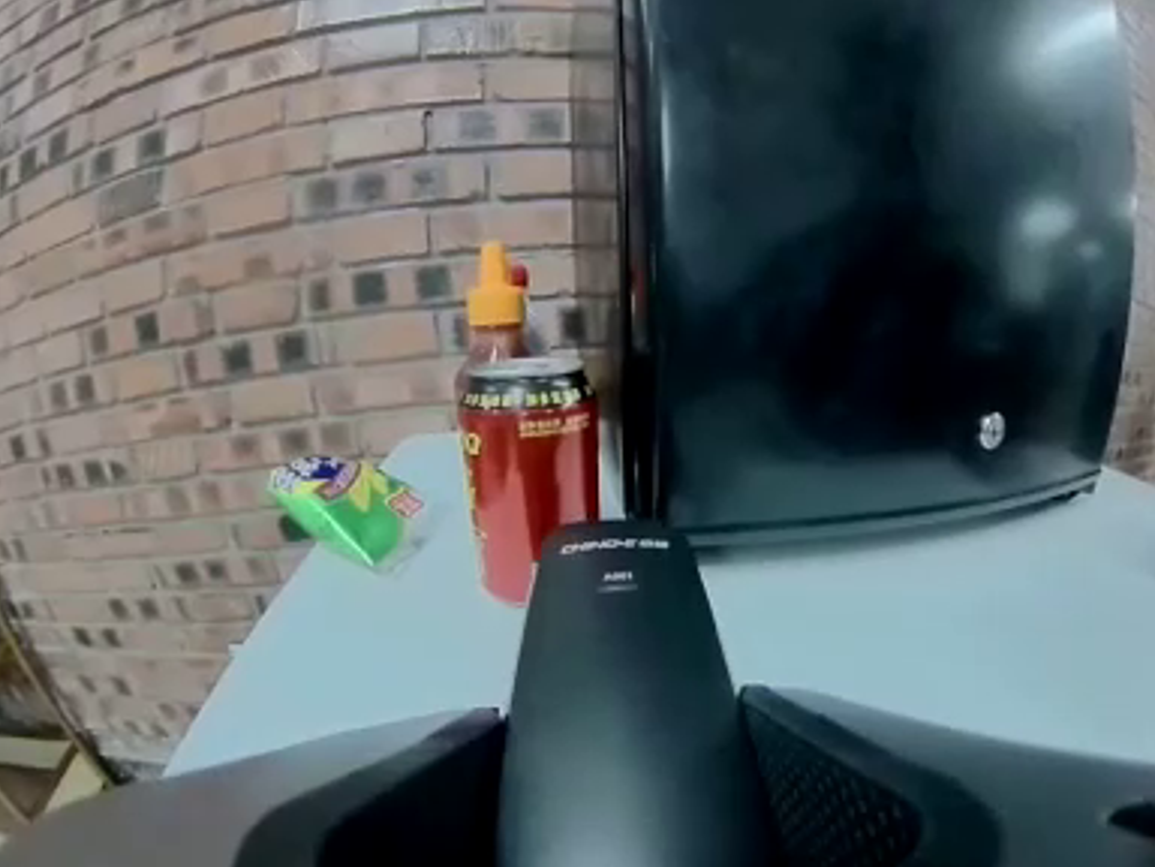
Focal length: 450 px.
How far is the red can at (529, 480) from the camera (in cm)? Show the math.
Real span ≈ 6.0 cm
Edges: (467, 480), (597, 480)
Span in the image = 597 − 467 = 130 px
Depth = focal length × real span ÷ span in the image = 450 × 6.0 ÷ 130 = 20.8 cm
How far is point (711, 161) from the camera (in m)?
0.169
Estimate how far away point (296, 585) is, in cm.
23.4
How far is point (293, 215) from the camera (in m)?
0.427
